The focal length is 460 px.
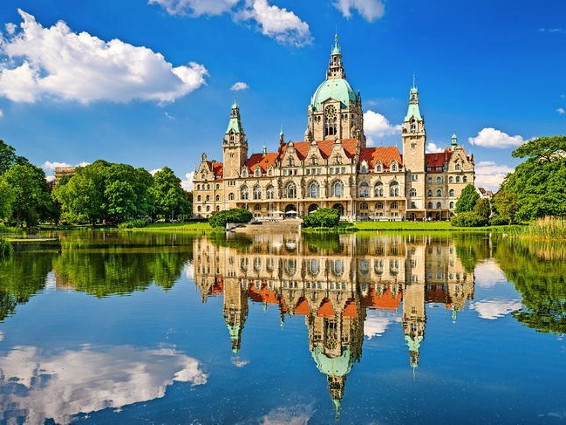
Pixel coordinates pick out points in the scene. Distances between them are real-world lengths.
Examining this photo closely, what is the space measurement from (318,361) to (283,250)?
77.6 feet

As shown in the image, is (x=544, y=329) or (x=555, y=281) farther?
(x=555, y=281)

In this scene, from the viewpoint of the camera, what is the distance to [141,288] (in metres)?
16.6

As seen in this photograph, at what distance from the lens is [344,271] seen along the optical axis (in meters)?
20.0

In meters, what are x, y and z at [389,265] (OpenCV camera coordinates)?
(5.21, 2.61, 22.33)

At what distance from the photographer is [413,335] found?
10437 millimetres

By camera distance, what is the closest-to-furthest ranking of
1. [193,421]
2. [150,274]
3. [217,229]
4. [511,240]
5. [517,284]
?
[193,421]
[517,284]
[150,274]
[511,240]
[217,229]

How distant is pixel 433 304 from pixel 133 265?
15.4 metres

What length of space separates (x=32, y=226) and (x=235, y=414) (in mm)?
72444

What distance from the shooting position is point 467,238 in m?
44.3

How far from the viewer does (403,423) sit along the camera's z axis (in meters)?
6.28

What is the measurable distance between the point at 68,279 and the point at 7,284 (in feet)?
7.16

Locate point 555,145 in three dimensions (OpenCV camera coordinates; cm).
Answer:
(3208, -789, 5350)

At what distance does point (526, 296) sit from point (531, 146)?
49.6 meters

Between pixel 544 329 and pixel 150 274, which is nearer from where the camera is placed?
pixel 544 329

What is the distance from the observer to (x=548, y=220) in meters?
39.9

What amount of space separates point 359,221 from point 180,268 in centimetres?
5837

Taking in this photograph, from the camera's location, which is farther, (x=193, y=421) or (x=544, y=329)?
(x=544, y=329)

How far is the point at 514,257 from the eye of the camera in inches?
1024

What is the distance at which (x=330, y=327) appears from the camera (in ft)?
35.5

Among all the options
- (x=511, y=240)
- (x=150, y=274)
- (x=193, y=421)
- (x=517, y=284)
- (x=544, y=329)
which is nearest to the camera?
(x=193, y=421)

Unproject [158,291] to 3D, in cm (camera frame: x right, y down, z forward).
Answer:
(-435, 277, 1590)

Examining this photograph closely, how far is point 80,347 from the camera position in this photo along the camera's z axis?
951 cm
